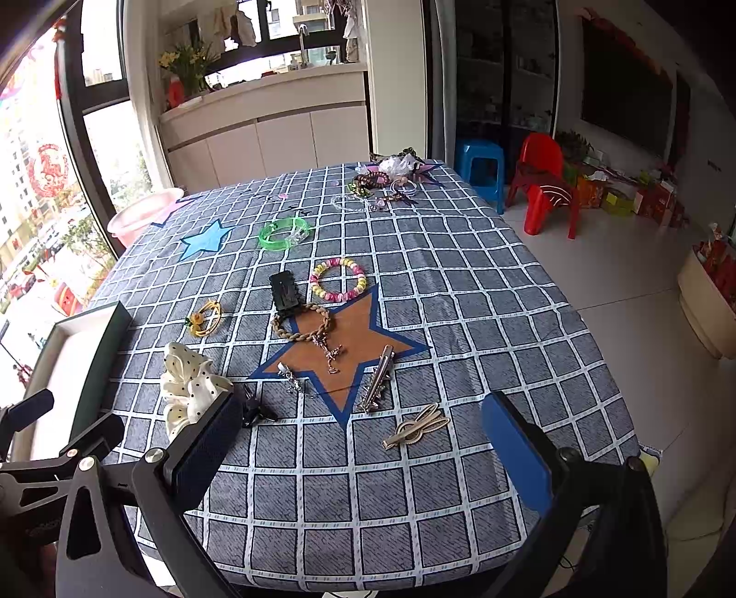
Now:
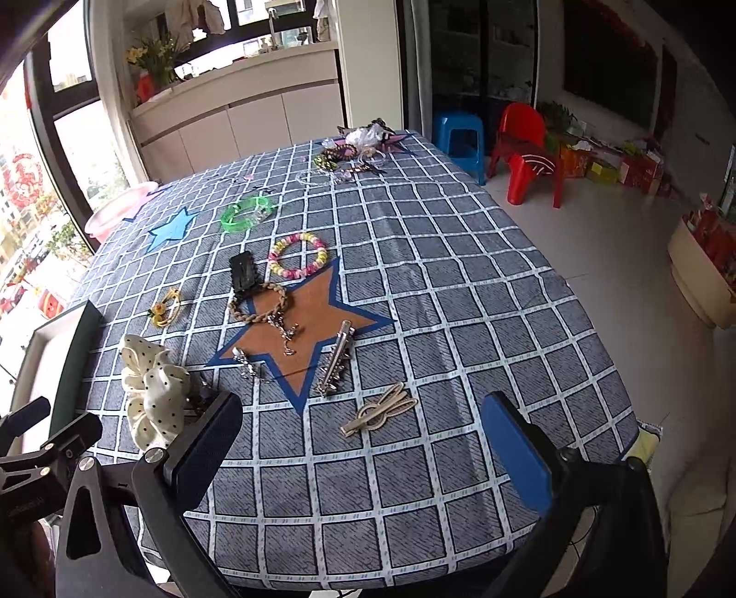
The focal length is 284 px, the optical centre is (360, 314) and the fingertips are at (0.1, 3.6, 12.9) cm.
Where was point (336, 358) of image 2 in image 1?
[378, 378]
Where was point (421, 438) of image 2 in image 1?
[452, 452]
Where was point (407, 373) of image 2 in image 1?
[441, 394]
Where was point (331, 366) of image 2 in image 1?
[373, 386]
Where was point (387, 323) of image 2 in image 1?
[423, 349]
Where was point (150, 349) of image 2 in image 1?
[193, 358]
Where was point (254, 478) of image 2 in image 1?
[297, 486]
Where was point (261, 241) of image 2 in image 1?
[301, 262]
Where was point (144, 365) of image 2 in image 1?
[188, 373]
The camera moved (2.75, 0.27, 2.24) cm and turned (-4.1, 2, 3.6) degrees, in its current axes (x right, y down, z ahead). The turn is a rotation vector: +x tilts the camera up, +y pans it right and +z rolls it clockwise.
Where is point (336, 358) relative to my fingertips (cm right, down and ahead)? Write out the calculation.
In image 1: (378, 378)
Lens distortion: small
Corrected for the turn = (378, 378) rotated by (4.1, -2, -3.6) degrees = (371, 356)
Shift in x = 371 − 336 = 35 px
Pixels from centre = 371 − 360 = 11 px
Depth = (focal length × move right − pixels from centre × move ahead) ÷ shift = (284 × 2.75 − 11 × 2.24) ÷ 35 = (781 − 24.64) ÷ 35 = 756.36 ÷ 35 = 21.6 cm
Right of the camera = (x − centre x) × depth ÷ focal length = (336 − 360) × 21.6 ÷ 284 = -1.8 cm
Down from the camera = (y − centre y) × depth ÷ focal length = (358 − 314) × 21.6 ÷ 284 = 3.3 cm
From the fingertips = (right, down, depth) − fingertips = (-1.8, 3.3, 21.6) − (0.1, 3.6, 12.9) = (-1.9, -0.3, 8.7) cm
Would the fingertips close on that exact spot? no
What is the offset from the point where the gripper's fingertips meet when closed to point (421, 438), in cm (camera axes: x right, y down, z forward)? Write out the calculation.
In image 1: (452, 452)
Lens distortion: too large to triangulate
Depth by eye ≈ 17.3 cm
Right of the camera ≈ 4.0 cm
Down from the camera ≈ 8.3 cm
From the fingertips = (right, down, depth) − fingertips = (4.0, 8.3, 17.3) − (0.1, 3.6, 12.9) = (3.9, 4.7, 4.4) cm
Would the fingertips close on that exact spot? no
